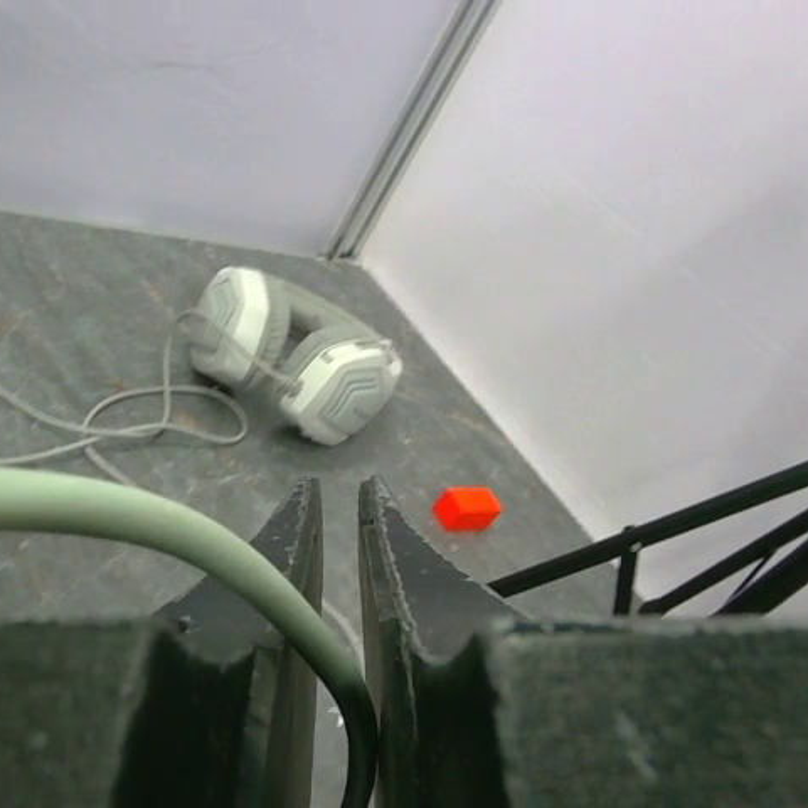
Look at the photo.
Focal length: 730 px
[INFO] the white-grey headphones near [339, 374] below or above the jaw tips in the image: above
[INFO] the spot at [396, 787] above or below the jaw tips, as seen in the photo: below
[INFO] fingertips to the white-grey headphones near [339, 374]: 38.9 centimetres
